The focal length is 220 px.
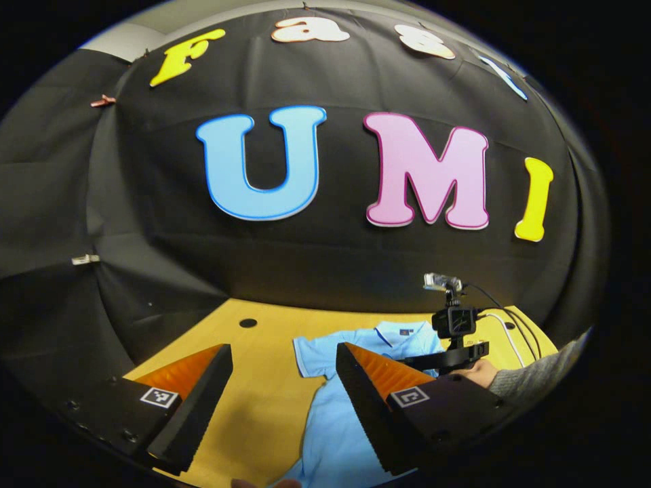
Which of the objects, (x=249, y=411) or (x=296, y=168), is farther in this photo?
(x=296, y=168)

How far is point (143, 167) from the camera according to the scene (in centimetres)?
46.3

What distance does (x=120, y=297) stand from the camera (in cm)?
47.0

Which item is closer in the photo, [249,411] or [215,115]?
[249,411]

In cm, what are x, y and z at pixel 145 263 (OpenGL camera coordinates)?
(-57.8, -7.4, -52.3)

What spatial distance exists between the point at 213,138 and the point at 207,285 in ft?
1.70

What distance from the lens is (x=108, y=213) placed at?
16.79 inches

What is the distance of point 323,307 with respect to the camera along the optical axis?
25.12 inches

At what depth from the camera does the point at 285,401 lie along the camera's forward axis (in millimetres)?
284

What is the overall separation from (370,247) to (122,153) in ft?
2.82

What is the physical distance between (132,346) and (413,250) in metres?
1.04

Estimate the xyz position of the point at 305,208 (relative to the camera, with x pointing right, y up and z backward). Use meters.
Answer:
(-0.045, 0.095, -0.502)

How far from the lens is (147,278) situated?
52.7cm

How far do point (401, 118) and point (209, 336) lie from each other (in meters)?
0.79

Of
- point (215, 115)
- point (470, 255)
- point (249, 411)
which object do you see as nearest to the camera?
point (249, 411)

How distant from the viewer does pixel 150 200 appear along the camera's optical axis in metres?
0.50

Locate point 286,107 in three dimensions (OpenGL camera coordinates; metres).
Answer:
(-0.074, 0.373, -0.419)

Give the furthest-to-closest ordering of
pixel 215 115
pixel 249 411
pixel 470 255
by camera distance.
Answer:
pixel 470 255
pixel 215 115
pixel 249 411

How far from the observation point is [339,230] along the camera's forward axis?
1.703 ft

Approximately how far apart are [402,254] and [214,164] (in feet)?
1.78

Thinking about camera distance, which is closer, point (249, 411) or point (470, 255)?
point (249, 411)

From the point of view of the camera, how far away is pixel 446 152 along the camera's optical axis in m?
0.43

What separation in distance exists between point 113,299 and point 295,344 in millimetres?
655
